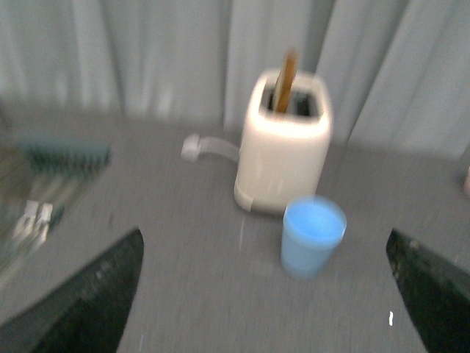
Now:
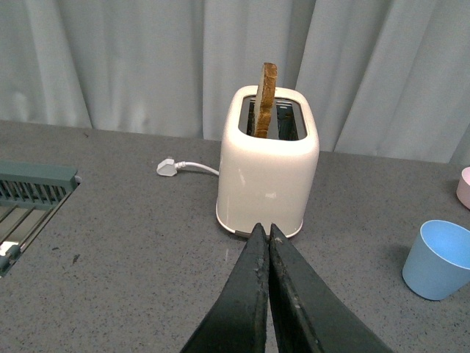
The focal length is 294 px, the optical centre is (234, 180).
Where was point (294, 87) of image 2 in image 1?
[313, 77]
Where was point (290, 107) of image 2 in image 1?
[307, 96]
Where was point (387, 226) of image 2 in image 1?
[392, 210]
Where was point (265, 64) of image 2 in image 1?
[286, 54]
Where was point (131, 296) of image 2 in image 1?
[158, 254]
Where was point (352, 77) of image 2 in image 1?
[369, 70]
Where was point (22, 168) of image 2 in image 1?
[62, 142]
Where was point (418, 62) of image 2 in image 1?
[434, 57]
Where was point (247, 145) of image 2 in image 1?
[266, 126]
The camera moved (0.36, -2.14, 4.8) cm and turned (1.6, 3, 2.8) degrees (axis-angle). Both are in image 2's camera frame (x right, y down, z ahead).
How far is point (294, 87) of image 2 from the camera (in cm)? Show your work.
Same point in image 1: (313, 77)
Lens distortion: small
Without the rotation = (313, 77) rotated by (-1.6, -3, -2.8) degrees = (291, 84)
Disparity in x = 291 - 294 = -3 px, too small to triangulate
Estimated depth ≈ 61.3 cm
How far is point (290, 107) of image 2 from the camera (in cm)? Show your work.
Same point in image 1: (307, 96)
Lens distortion: small
Without the rotation = (307, 96) rotated by (-1.6, -3, -2.8) degrees = (286, 103)
Disparity in x = 286 - 290 = -4 px, too small to triangulate
Estimated depth ≈ 47.1 cm
